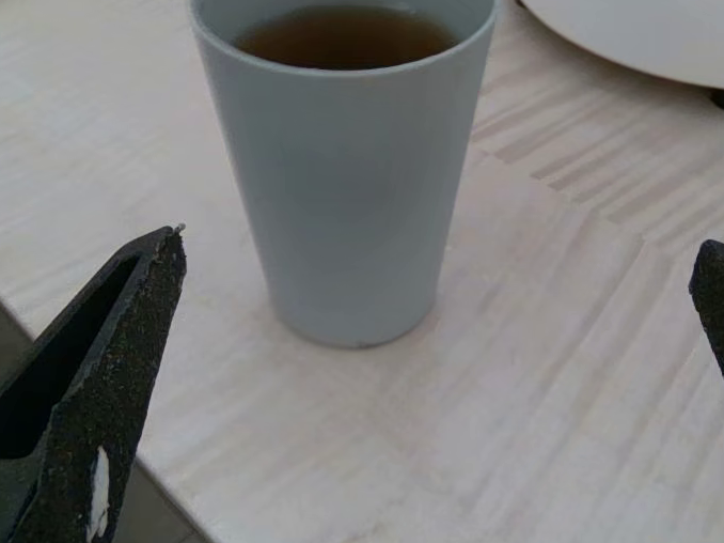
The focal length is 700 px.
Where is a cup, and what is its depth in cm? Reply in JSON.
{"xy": [344, 133], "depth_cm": 17.5}
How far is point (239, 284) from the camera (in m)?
0.261
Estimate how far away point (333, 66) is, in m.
0.214
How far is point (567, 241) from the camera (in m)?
0.274
